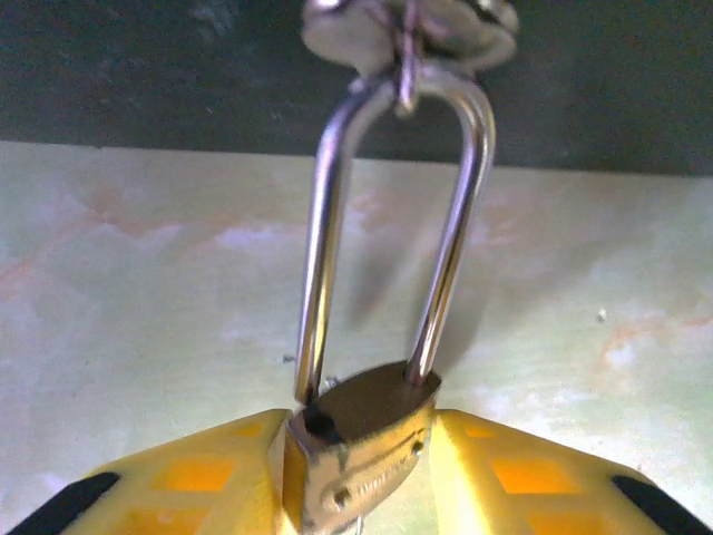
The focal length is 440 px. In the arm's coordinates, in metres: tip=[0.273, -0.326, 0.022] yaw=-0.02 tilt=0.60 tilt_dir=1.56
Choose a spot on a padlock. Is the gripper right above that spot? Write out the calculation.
Padlock: pixel (362, 435)
Where the gripper would land: (361, 404)
Offset right in the picture ~ 0.001 m
Offset up in the picture ~ -0.001 m
Picture right, in the arm's axes = (cos(yaw), sin(yaw)) = (cos(-0.02), sin(-0.02)) = (1.000, -0.020)
Picture up, in the arm's axes = (-sin(yaw), cos(yaw)) = (0.020, 1.000)
Move = offset right * picture right + offset up * picture up = 0.001 * (1.000, -0.020) + (-0.001) * (0.020, 1.000) = (0.001, -0.001) m
Target = tip + move = (0.273, -0.326) + (0.001, -0.001) = (0.274, -0.327) m
Distance to move = sqrt(0.001**2 + (-0.001)**2) = 0.001 m
Lined up (within 0.02 m)? 0.001 < 0.02, so yes
